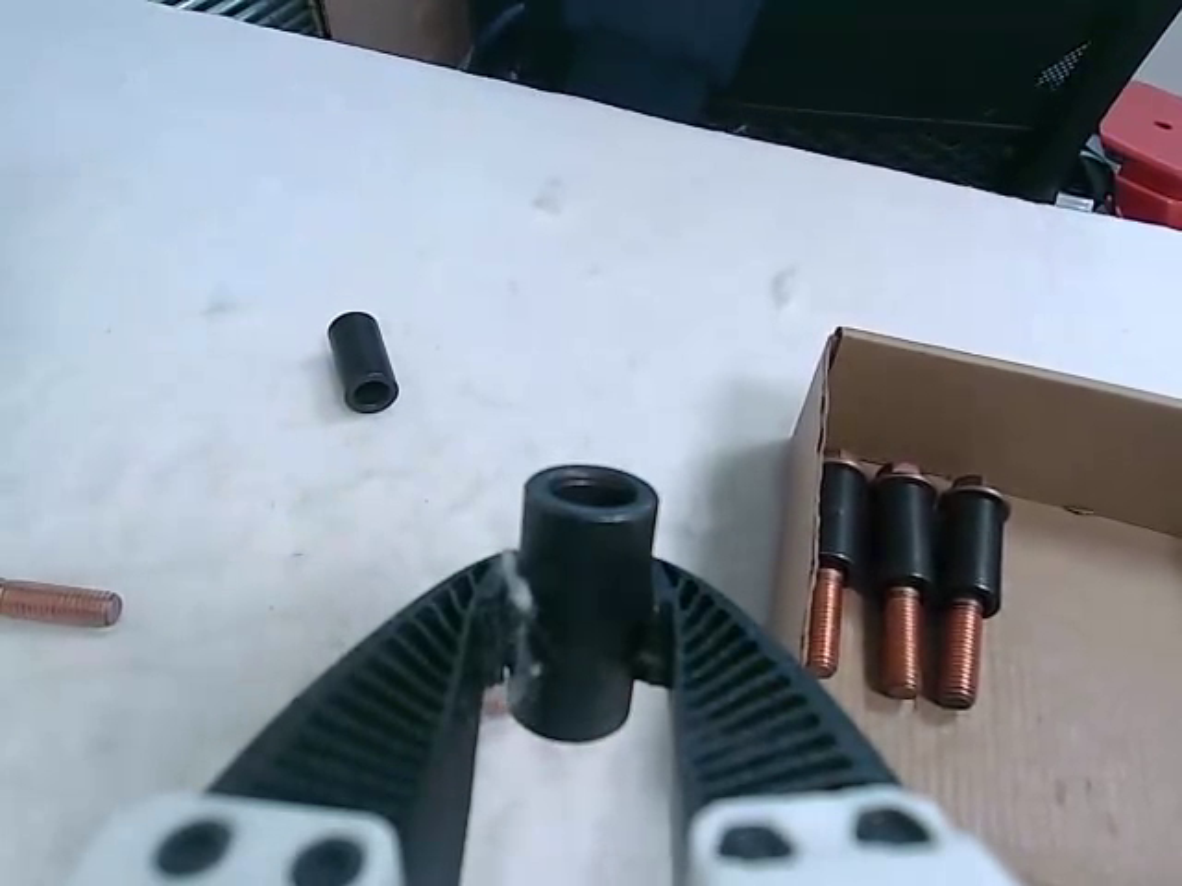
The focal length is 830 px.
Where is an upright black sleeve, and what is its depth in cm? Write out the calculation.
Location: (590, 536)
Endpoints: (510, 610), (654, 597)
Span in the image = √((654 − 510)² + (610 − 597)²) = 145 px
Actual span ≈ 2.2 cm
Depth = focal length × actual span ÷ span in the image = 830 × 2.2 ÷ 145 = 12.6 cm
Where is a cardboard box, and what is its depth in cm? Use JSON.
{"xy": [1064, 722], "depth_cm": 22.7}
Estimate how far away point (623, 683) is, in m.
0.129
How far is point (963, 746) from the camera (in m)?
0.220
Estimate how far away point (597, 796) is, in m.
0.205
